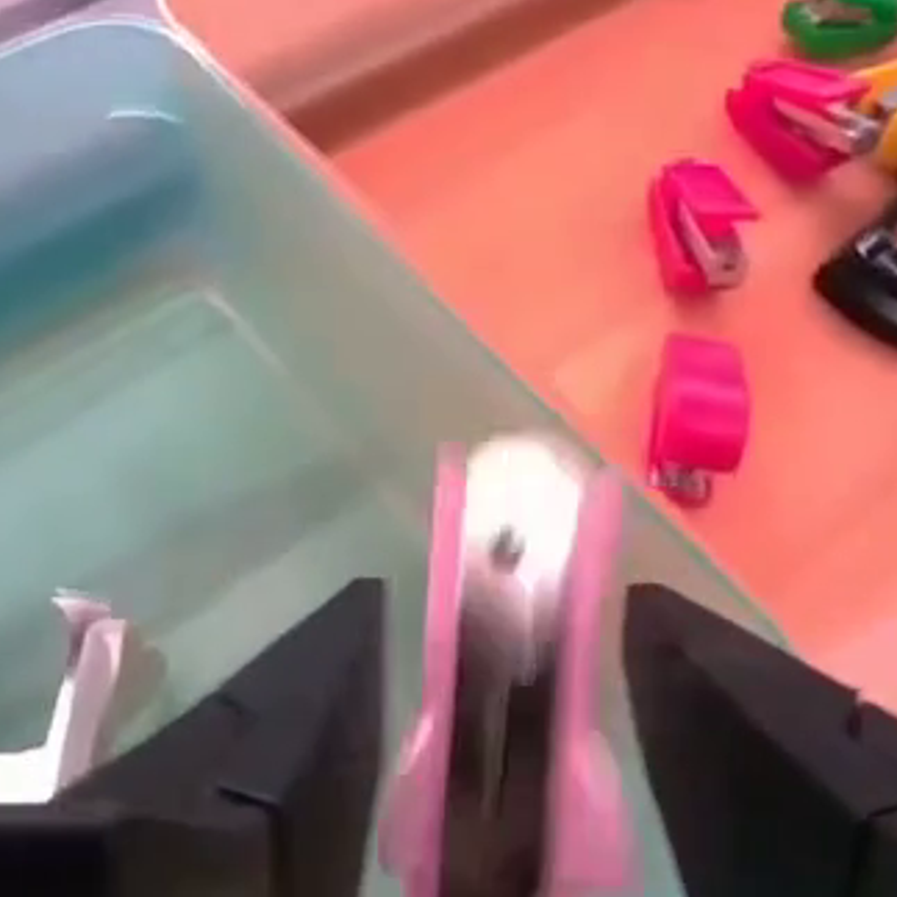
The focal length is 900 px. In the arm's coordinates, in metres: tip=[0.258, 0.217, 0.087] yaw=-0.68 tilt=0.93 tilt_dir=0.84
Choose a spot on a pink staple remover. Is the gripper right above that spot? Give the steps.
Pink staple remover: pixel (504, 667)
Going straight down, the gripper lands at: (511, 640)
Error right in the picture: about -0.003 m
Error up in the picture: about -0.008 m
Picture right, in the arm's axes = (cos(yaw), sin(yaw)) = (cos(-0.68), sin(-0.68)) = (0.778, -0.629)
Picture up, in the arm's axes = (-sin(yaw), cos(yaw)) = (0.629, 0.778)
Move = error right * picture right + error up * picture up = -0.003 * (0.778, -0.629) + (-0.008) * (0.629, 0.778) = (-0.007, -0.004) m
Target = tip + move = (0.258, 0.217) + (-0.007, -0.004) = (0.251, 0.213) m
Length of the move = sqrt((-0.007)^2 + (-0.004)^2) = 0.008 m
Lined up (within 0.02 m)? 0.008 < 0.02, so yes
